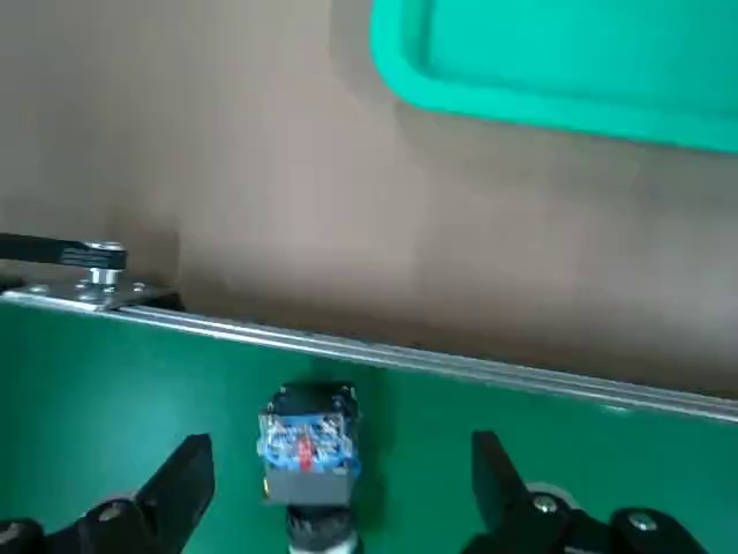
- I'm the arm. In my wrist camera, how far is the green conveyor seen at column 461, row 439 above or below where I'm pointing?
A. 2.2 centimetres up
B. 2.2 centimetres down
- B. 2.2 centimetres down
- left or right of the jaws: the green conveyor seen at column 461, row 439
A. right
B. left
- A. right
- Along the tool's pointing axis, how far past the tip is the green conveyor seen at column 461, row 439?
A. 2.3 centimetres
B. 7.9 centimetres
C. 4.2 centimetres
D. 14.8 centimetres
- C. 4.2 centimetres
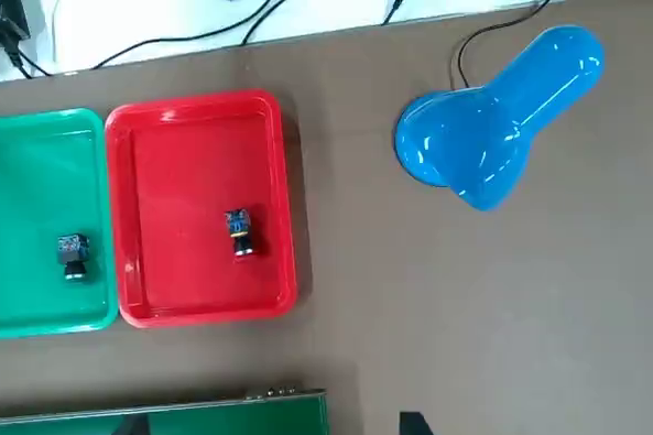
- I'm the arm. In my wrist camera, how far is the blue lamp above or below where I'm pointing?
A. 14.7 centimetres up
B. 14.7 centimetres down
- A. 14.7 centimetres up
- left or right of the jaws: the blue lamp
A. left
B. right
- B. right
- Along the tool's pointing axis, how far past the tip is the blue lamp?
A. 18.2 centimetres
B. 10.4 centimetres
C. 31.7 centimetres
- A. 18.2 centimetres
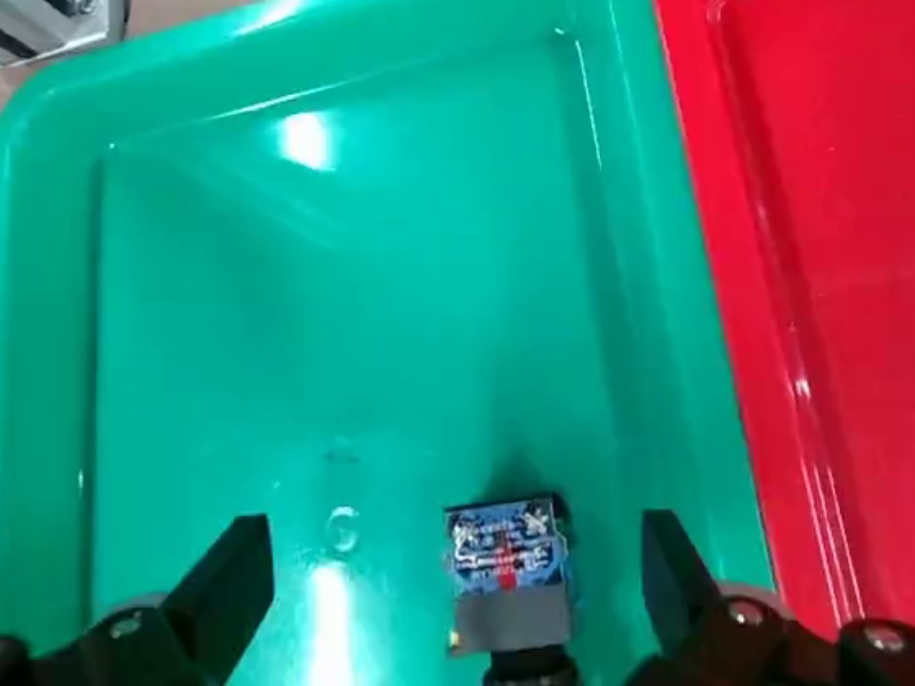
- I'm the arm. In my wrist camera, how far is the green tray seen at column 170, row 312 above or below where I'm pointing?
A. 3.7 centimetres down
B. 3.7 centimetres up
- B. 3.7 centimetres up
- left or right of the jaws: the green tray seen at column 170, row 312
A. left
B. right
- A. left
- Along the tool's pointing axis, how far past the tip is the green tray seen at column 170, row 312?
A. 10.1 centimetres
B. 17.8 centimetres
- A. 10.1 centimetres
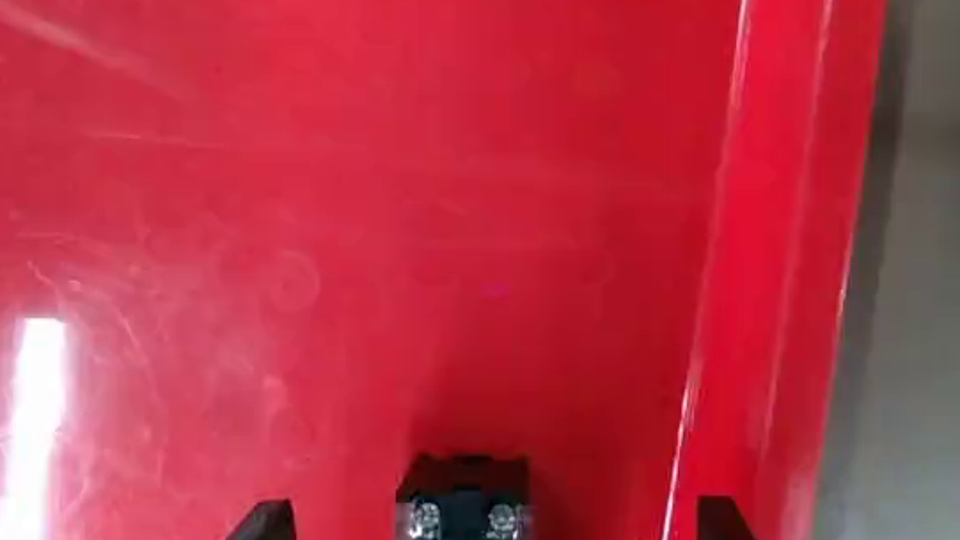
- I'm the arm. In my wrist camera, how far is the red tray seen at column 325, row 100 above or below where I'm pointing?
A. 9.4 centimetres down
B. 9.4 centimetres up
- B. 9.4 centimetres up
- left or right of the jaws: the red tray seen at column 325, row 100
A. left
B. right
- A. left
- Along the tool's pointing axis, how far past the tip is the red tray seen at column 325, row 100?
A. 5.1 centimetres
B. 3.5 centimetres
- B. 3.5 centimetres
